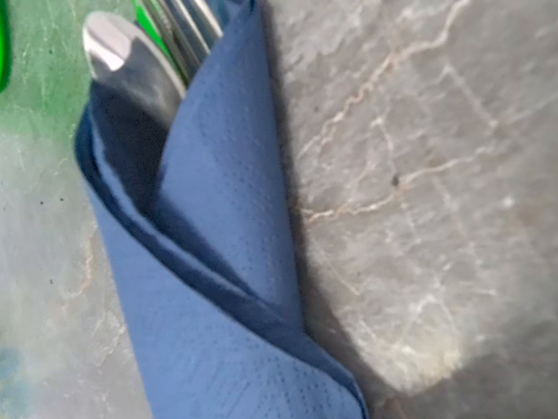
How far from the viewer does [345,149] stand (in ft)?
0.281

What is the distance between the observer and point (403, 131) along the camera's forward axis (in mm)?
75

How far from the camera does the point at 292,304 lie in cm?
9.6

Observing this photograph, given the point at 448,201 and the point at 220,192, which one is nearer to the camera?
the point at 448,201

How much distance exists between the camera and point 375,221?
82 mm

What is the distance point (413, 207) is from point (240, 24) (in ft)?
0.168

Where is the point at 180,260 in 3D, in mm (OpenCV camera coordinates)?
(-22, 11, 104)

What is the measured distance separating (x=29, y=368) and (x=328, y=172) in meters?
0.281

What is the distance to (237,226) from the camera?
0.316 ft

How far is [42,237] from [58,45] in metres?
0.092

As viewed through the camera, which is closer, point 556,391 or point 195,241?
point 556,391

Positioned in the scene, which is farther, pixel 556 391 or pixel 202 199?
pixel 202 199

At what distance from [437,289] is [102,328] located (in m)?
0.163

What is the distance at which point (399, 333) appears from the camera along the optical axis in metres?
0.082

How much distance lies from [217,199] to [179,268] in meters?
0.020

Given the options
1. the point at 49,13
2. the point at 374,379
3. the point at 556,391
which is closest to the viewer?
the point at 556,391

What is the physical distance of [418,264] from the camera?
7.6 cm

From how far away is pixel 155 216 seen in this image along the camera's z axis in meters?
0.109

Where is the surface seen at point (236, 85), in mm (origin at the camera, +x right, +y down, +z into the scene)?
(-8, -24, 92)

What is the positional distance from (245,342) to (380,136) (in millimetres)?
53

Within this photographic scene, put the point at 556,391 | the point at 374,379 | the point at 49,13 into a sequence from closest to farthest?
the point at 556,391, the point at 374,379, the point at 49,13

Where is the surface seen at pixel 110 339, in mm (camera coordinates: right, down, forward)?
(-68, 52, 191)

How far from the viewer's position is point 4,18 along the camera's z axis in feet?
0.691
